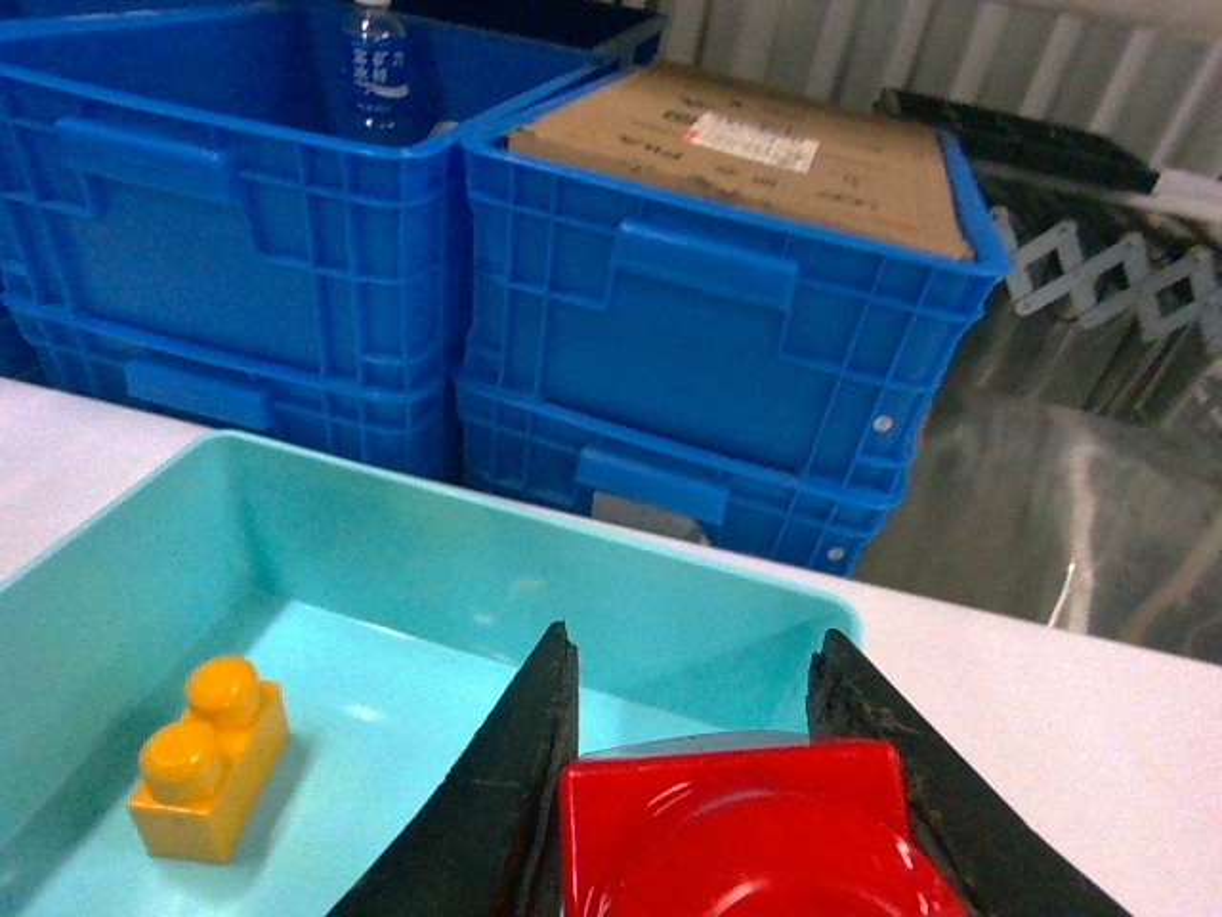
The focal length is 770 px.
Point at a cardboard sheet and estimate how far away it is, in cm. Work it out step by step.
Pixel: (743, 155)
Edges: (574, 102), (952, 198)
Span in pixels = √((952 - 574)² + (198 - 102)²) = 390 px
Physical span ≈ 28.1 cm
Distance = focal length × physical span / span in pixels = 770 × 28.1 / 390 = 55.5 cm
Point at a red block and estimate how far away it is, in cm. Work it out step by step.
Pixel: (743, 841)
Edges: (560, 826), (909, 826)
Span in pixels = 909 - 560 = 349 px
Physical span ≈ 3.1 cm
Distance = focal length × physical span / span in pixels = 770 × 3.1 / 349 = 6.8 cm
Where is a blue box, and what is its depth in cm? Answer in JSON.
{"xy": [380, 514], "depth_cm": 36.8}
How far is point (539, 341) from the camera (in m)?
0.488
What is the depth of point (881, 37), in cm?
164.8
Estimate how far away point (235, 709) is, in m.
0.301
